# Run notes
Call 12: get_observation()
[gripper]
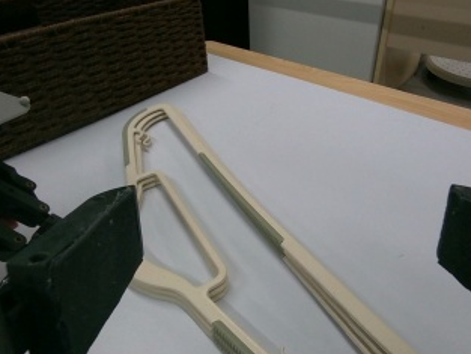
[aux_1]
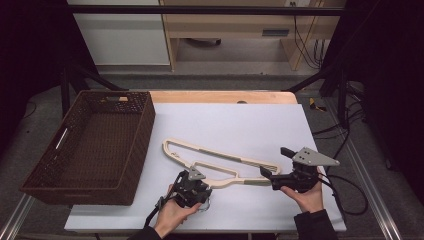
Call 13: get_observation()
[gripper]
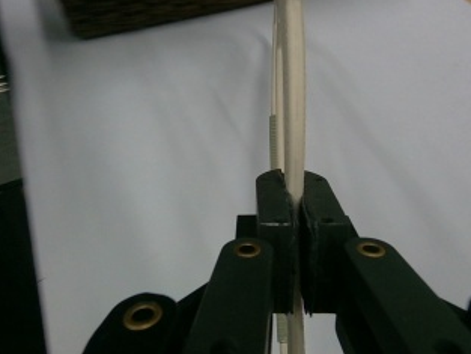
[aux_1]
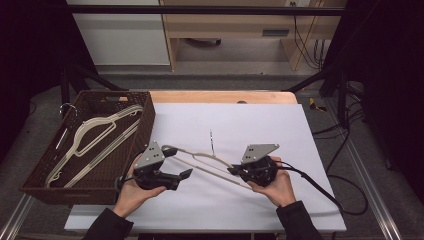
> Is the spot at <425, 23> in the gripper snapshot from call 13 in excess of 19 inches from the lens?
No
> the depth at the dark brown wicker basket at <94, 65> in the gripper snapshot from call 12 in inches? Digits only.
16.6
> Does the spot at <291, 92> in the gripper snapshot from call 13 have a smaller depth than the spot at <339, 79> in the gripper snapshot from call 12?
Yes
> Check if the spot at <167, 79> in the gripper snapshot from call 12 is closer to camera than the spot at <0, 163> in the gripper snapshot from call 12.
No
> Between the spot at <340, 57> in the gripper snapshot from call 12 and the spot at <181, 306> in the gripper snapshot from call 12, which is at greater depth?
spot at <340, 57> in the gripper snapshot from call 12
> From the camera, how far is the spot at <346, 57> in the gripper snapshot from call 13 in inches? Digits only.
12.5
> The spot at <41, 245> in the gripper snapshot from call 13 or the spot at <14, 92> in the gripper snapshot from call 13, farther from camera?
spot at <14, 92> in the gripper snapshot from call 13
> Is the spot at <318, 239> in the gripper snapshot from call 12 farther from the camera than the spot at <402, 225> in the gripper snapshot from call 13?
Yes
